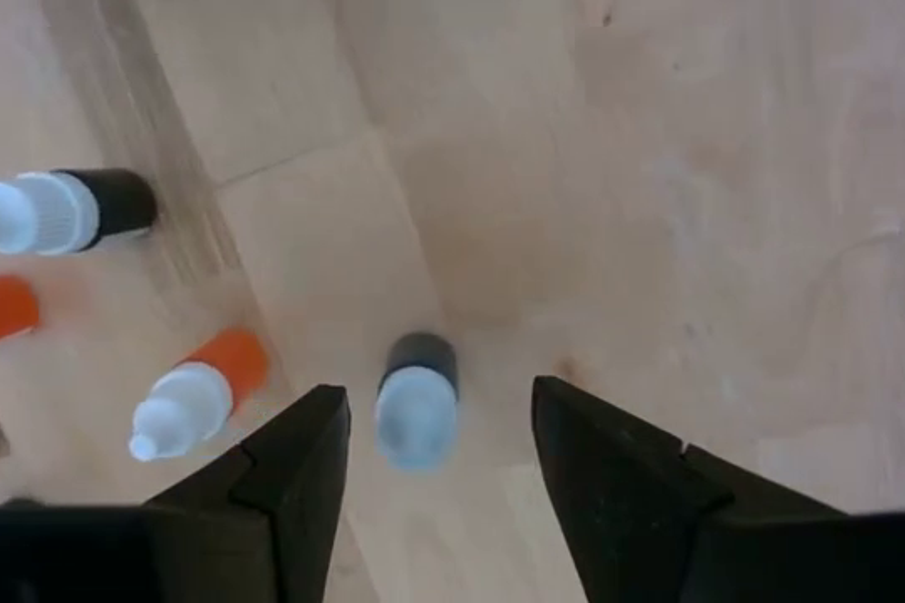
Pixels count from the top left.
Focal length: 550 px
Q: What's the camera's distance to the orange bottle located at (188, 407)?
A: 11.3 centimetres.
Q: width of the orange bottle located at (188, 407)?
A: 1.7 centimetres.
Q: What's the distance to the dark-bodied dropper bottle located at (57, 211) from the camera position?
A: 11.0 centimetres.
